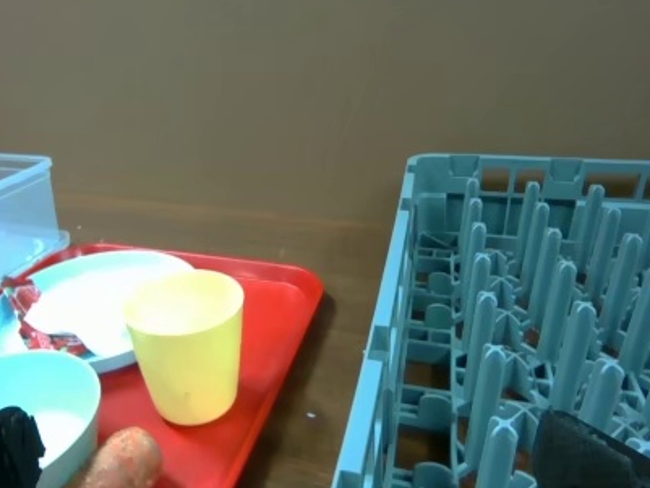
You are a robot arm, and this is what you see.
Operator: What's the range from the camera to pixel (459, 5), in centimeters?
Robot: About 51.9 centimeters.
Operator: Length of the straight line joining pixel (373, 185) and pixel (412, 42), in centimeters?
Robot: Roughly 16.1 centimeters in a straight line.
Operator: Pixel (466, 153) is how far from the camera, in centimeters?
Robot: The camera is 57.8 centimeters from pixel (466, 153).
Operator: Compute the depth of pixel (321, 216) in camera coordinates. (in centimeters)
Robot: Its depth is about 65.6 centimeters.
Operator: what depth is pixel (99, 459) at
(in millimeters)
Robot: I'd estimate 272 millimeters.
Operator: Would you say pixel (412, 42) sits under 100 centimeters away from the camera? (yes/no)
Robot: yes
